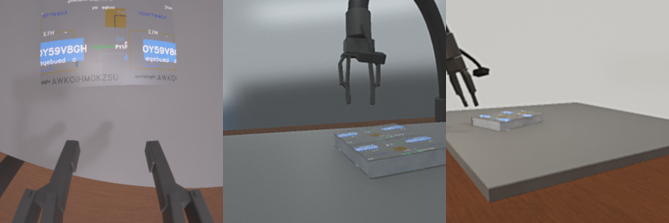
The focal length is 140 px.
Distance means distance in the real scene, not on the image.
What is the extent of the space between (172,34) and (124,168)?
0.677 feet

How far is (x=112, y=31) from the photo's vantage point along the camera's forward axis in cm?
14.0

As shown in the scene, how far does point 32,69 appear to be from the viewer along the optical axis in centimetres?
16.5

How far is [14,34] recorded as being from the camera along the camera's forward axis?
0.150 m

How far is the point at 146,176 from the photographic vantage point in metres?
0.223

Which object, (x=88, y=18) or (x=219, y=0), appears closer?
(x=88, y=18)

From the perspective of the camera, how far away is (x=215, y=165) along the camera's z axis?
249 mm

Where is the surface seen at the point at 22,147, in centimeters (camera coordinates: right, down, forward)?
(-13.7, 5.3, 18.4)

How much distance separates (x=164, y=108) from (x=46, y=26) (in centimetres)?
19.1

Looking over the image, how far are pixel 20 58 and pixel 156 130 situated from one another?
223 millimetres

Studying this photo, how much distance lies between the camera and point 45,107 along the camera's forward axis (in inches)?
7.01

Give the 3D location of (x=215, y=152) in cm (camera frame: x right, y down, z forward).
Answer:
(22.4, 8.6, 24.0)

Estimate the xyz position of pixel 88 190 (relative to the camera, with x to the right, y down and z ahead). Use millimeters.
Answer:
(-235, 788, 1256)

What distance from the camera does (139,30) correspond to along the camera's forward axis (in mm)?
143

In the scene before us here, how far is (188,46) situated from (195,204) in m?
0.215

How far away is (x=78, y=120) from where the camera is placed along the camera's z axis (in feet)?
0.617

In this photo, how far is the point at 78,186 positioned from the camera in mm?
1232

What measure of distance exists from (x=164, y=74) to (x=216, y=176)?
0.307m

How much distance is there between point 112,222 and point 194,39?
1945 millimetres
